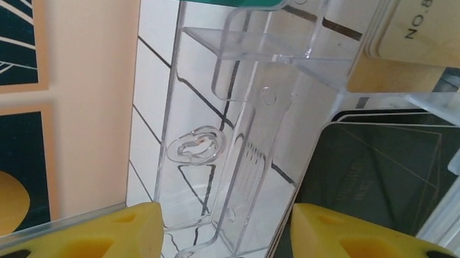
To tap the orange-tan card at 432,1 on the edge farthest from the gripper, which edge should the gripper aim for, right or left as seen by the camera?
right
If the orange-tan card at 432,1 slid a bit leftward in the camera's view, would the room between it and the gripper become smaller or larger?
smaller
